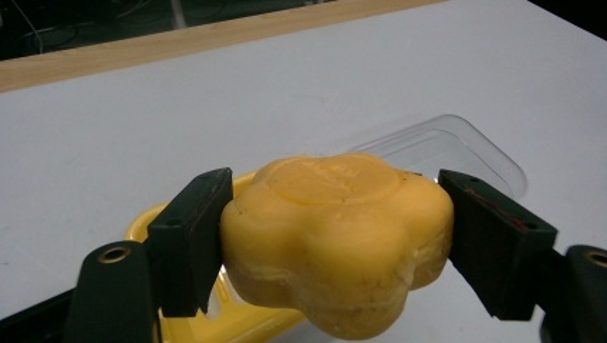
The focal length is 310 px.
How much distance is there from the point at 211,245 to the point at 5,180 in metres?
0.243

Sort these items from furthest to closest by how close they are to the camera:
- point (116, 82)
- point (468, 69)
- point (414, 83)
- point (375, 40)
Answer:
point (375, 40)
point (468, 69)
point (414, 83)
point (116, 82)

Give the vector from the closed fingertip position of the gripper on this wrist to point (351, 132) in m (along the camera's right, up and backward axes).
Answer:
(0.033, 0.043, -0.165)

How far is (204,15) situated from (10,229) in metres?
1.495

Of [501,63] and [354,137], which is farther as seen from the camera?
[501,63]

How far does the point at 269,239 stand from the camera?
7.3 cm

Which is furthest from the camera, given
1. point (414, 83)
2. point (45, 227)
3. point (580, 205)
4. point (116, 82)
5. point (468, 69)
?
point (468, 69)

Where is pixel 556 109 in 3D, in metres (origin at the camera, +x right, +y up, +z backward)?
(0.263, 0.065, -0.321)

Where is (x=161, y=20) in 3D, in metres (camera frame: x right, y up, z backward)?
(-0.675, 0.717, -1.461)

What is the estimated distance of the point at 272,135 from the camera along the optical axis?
269 millimetres

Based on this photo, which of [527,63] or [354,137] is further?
[527,63]

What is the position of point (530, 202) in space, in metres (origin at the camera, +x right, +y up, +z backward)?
(0.181, -0.024, -0.246)

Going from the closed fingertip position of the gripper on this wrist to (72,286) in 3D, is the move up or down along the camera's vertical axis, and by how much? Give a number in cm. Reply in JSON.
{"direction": "down", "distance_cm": 6.1}

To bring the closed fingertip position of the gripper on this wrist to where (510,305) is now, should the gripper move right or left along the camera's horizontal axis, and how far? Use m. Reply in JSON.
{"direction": "right", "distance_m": 0.037}

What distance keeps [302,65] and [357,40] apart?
0.285 ft

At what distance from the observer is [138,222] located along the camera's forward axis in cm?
17.3

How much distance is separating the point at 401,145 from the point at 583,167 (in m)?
0.163

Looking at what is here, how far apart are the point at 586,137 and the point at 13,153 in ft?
1.641

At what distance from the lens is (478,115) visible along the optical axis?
1.004 feet

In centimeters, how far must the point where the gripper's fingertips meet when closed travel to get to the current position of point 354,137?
16.9

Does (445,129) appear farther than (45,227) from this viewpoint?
Yes

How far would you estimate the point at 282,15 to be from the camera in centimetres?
42.7

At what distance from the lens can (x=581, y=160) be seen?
27.9 cm

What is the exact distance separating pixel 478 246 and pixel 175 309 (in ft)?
0.241

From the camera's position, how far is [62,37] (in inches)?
52.70

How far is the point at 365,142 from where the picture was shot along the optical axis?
0.272 metres

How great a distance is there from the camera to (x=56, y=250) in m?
0.196
